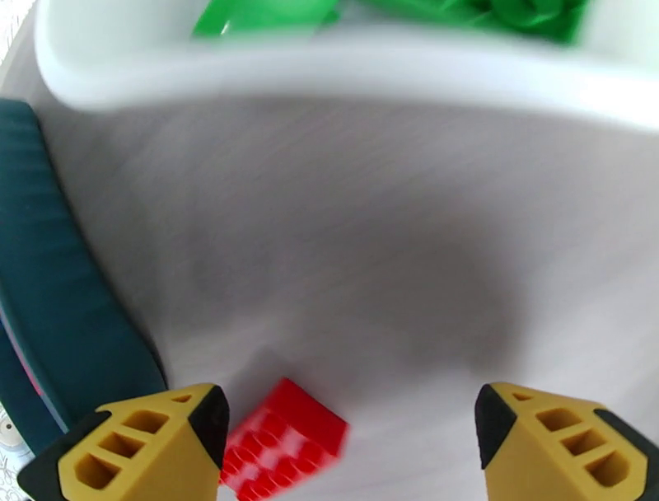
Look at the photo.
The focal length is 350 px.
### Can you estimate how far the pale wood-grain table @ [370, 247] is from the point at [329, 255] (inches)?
They're about 0.5 inches apart.

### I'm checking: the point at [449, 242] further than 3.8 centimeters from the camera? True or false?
true

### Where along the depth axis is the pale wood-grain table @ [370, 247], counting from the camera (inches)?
Somewhere near 3.8 inches.

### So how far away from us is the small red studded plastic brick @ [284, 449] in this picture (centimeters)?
I'd say 9.6 centimeters.

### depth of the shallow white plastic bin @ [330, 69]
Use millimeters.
Around 87 millimeters.

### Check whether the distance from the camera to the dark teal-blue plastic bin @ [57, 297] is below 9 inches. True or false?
true

